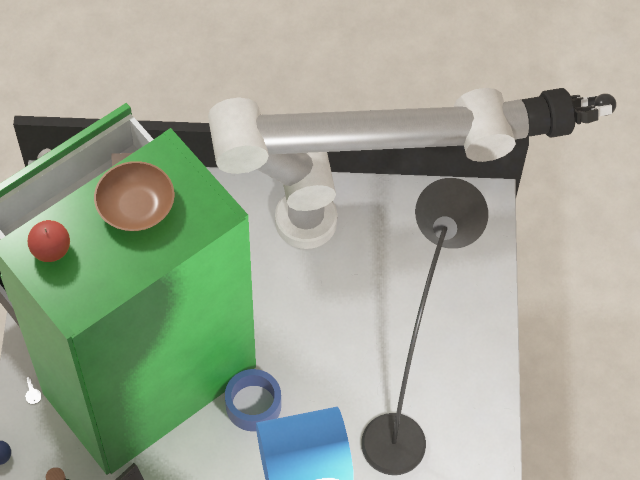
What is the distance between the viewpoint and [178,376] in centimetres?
271.6

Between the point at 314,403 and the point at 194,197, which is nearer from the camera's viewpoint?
the point at 194,197

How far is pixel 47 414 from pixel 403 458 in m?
0.64

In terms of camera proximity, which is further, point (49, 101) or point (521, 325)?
point (49, 101)

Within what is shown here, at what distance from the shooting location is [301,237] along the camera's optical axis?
9.928 ft

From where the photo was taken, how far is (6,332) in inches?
116.71

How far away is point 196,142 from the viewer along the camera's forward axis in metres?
3.06

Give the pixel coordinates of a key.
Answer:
(32, 393)

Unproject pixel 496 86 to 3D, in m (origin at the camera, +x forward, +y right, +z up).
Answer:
(4.008, 0.434, 0.378)

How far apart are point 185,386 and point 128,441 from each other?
0.449 feet

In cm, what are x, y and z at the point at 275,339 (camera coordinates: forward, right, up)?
(296.5, -8.1, -18.1)

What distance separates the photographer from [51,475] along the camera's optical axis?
8.507ft

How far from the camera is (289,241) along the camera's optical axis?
3043mm

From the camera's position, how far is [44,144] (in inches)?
121.45

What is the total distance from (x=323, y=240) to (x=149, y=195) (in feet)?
2.13

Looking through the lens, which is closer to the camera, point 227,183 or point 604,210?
point 227,183

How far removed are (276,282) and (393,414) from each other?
1.122 feet

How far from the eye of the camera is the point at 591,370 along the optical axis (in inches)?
143.70
